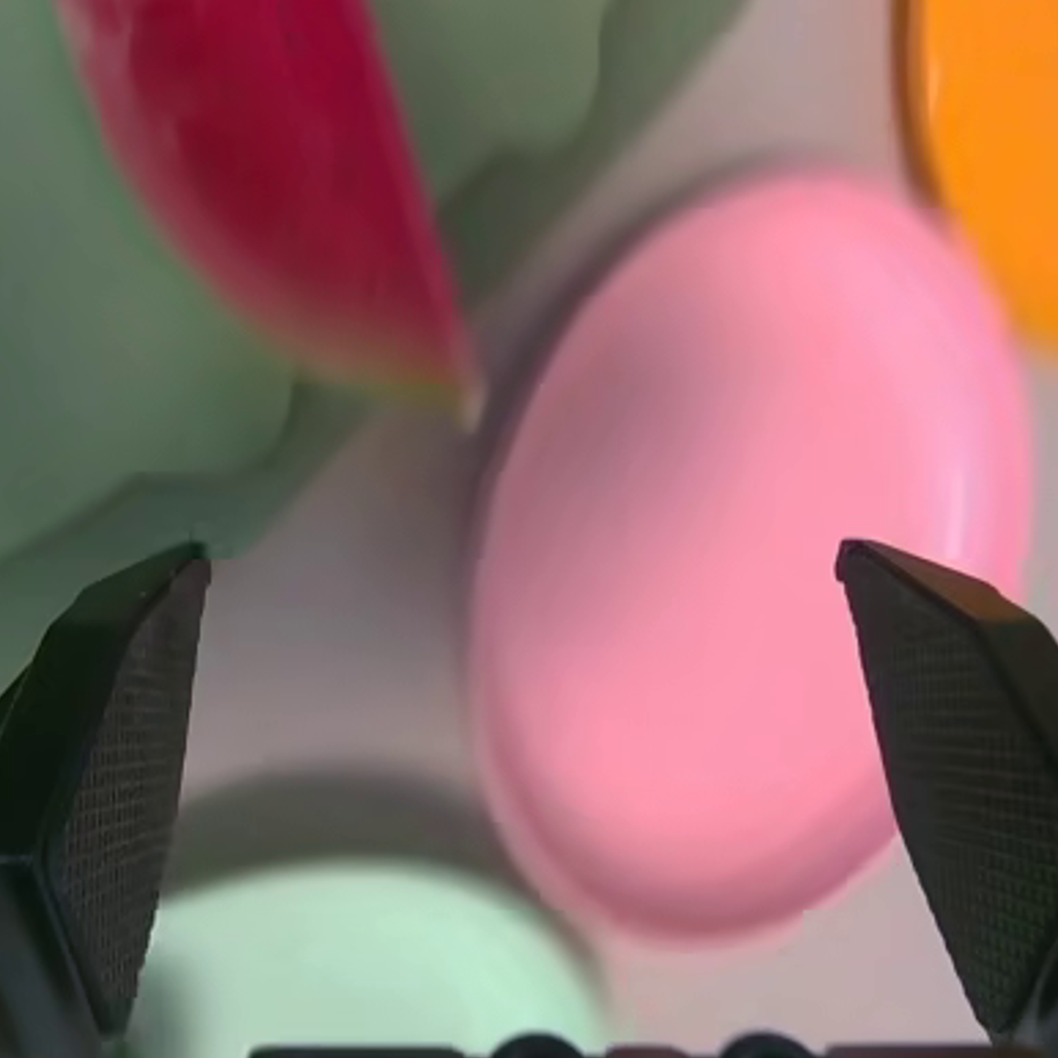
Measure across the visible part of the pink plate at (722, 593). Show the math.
Actual size ≈ 18.3 cm
Endpoints: (567, 909), (912, 211)
Size in the image = sqrt((912 - 567)^2 + (909 - 211)^2) = 779 px
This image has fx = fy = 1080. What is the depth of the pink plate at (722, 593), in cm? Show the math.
Distance from the camera = focal length * actual size / size in the image = 1080 * 18.3 / 779 = 25.4 cm
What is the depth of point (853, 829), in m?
0.290
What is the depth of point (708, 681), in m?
0.269
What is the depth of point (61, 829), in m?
0.080
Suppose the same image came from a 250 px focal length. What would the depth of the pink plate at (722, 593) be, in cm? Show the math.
Distance from the camera = focal length * actual size / size in the image = 250 * 18.3 / 779 = 5.9 cm
